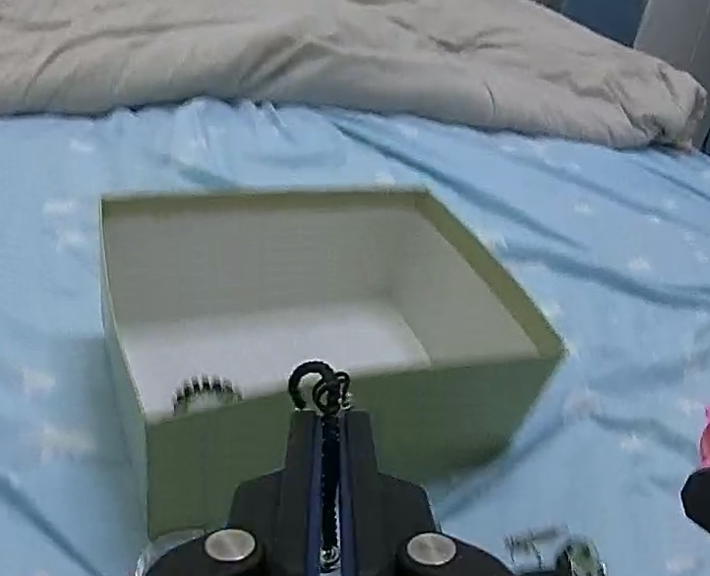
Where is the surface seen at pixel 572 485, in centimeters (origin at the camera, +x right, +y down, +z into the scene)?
(15.1, 13.6, 38.4)

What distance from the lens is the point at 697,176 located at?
0.97 m

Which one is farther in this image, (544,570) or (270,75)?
(270,75)

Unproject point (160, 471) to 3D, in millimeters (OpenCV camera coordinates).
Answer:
(-86, 83, 252)

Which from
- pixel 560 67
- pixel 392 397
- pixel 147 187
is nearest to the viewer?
pixel 392 397

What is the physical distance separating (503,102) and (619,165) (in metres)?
0.22

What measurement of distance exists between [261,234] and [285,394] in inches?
6.88

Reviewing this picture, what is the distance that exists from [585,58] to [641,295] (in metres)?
0.69

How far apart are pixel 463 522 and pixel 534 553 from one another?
0.05 meters

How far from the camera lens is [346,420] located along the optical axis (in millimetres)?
117

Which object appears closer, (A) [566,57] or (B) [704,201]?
(B) [704,201]

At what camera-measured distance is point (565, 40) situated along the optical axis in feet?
3.76

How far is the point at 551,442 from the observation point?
412 millimetres

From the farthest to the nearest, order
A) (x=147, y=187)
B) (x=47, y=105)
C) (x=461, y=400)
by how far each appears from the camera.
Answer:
(x=47, y=105) > (x=147, y=187) > (x=461, y=400)

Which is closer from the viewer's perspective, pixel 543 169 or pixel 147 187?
pixel 147 187

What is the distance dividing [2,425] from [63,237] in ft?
0.68

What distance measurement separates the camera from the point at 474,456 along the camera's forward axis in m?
0.37

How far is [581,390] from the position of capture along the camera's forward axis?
45.3cm

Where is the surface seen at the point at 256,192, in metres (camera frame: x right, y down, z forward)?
(-0.064, -0.063, 0.388)

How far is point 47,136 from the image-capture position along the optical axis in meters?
0.61

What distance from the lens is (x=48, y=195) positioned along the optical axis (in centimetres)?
52.0

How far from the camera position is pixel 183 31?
751 millimetres

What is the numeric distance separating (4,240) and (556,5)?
2.23 m
